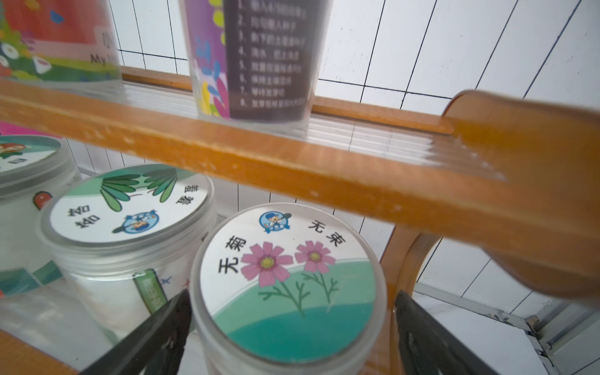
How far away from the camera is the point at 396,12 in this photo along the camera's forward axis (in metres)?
0.264

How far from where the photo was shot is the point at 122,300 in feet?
0.347

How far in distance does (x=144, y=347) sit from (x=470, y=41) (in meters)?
0.384

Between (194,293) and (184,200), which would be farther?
(184,200)

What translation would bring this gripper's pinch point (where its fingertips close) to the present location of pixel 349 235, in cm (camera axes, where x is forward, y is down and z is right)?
(1.3, -2.8, 2.9)

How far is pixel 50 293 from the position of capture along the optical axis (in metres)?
0.158

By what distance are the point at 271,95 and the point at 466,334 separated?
0.435 m

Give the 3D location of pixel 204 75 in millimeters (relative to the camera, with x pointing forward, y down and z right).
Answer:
(77, -39, -32)

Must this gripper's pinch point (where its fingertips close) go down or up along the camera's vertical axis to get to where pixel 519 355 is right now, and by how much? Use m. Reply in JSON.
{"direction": "down", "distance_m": 0.173}

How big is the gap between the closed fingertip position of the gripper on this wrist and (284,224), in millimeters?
36

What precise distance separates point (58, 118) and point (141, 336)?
71 millimetres

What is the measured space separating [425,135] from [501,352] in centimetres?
39.1

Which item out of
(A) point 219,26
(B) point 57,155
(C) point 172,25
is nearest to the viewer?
(A) point 219,26

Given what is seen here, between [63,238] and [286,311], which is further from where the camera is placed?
[63,238]

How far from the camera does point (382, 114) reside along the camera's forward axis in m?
0.119

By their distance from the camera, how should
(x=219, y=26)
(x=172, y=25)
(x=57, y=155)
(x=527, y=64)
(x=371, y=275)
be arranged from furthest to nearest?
(x=172, y=25) > (x=527, y=64) > (x=57, y=155) > (x=371, y=275) > (x=219, y=26)

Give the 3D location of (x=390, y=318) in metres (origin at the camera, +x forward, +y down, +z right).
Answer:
(0.135, 0.079, 0.064)

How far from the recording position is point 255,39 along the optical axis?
0.069 m

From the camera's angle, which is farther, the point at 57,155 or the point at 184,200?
the point at 57,155

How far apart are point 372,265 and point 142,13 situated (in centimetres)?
52.4

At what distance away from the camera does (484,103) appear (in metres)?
0.091

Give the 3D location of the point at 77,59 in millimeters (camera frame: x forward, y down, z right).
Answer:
(107, -61, -110)

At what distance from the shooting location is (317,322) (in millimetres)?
72

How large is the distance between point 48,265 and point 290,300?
0.202 meters

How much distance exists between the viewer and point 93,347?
135 millimetres

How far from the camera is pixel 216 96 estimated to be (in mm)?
79

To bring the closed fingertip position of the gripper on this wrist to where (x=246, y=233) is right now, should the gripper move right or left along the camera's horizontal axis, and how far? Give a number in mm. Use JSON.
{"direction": "left", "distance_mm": 22}
